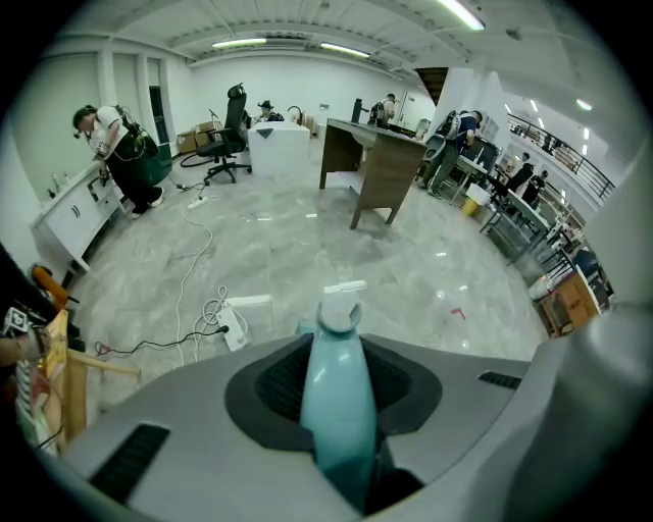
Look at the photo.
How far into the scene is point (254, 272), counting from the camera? around 89.1 cm
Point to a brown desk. (383, 174)
